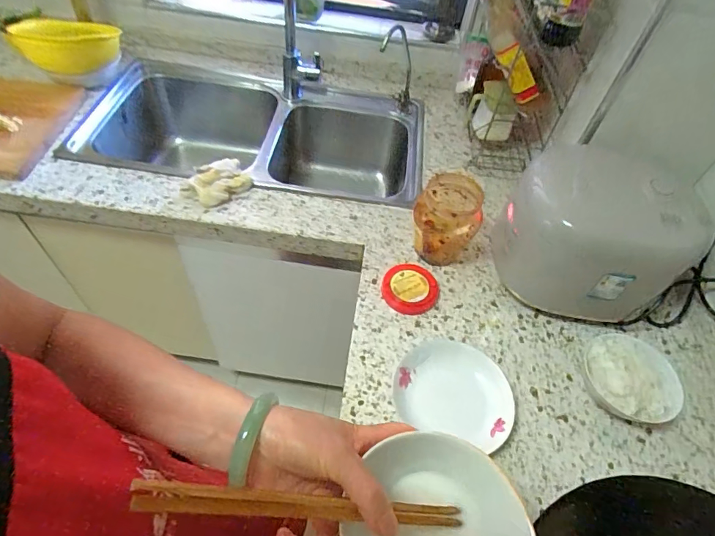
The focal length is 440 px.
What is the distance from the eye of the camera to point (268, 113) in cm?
113.9

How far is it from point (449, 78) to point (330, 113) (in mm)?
323

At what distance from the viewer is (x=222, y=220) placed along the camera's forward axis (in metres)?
0.817

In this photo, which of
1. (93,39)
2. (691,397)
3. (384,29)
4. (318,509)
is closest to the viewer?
(318,509)

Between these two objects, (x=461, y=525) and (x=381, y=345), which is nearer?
(x=461, y=525)

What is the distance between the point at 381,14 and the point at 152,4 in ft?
1.887

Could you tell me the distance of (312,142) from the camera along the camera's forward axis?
3.797ft

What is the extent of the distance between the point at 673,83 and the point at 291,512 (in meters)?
0.870

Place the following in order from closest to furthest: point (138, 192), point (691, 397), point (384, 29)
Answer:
point (691, 397)
point (138, 192)
point (384, 29)

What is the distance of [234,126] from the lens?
1.182m

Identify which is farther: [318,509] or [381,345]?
[381,345]

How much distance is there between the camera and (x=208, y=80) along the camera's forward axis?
43.08 inches

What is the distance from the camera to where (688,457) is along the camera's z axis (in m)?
0.621

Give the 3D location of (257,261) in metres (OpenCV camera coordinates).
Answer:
(-0.205, -0.014, 0.898)

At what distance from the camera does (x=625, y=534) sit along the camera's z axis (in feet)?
1.463

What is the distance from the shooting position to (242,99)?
1.130 meters

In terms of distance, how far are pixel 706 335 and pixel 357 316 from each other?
0.575 m

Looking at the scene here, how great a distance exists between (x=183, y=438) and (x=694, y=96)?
0.942 metres

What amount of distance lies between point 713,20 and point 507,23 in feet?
0.979

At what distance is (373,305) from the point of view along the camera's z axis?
734 mm

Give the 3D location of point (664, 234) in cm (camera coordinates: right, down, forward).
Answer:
(44.2, -4.8, 63.1)

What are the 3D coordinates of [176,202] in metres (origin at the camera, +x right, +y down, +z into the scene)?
(-0.342, -0.124, 0.827)
